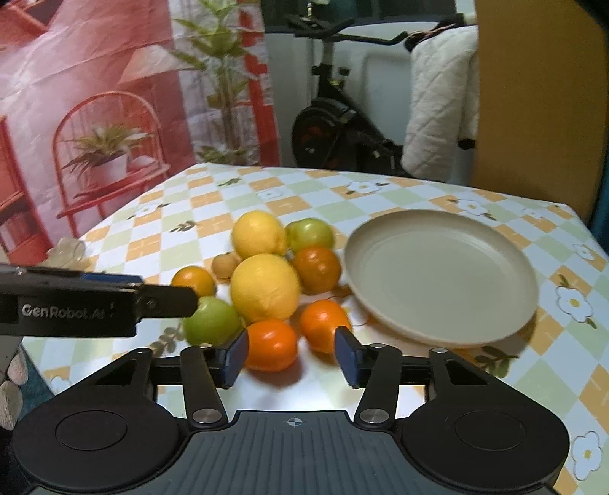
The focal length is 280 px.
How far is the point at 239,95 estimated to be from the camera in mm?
977

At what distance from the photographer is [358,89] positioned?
4.190 ft

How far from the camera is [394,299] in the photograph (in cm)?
23.5

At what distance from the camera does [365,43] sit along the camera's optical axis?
42.71 inches

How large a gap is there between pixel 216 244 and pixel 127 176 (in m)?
0.776

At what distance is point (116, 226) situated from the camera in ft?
1.457

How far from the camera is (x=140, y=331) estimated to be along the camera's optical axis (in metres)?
0.242

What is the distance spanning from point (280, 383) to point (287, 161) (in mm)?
1565

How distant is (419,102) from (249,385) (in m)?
0.833

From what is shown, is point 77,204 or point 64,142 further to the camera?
point 77,204

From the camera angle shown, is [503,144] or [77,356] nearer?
[77,356]

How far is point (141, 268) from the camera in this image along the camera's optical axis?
327 mm

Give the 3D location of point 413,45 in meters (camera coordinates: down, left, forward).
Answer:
(-0.805, -0.442, 0.730)

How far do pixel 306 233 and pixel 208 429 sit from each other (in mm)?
232

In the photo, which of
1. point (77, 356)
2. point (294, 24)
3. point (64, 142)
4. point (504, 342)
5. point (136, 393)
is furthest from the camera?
point (294, 24)

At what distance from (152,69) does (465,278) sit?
3.522ft

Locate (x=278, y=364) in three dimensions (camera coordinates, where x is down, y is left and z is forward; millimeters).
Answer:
(65, 9, 183)

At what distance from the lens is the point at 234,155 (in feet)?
3.592

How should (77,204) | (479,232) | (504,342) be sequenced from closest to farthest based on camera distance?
(504,342)
(479,232)
(77,204)

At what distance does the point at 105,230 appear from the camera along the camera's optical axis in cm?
44.0

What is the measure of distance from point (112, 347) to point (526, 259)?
1.365 ft

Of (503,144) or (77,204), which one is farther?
(77,204)

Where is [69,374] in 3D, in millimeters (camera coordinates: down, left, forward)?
(104, 217, 199)
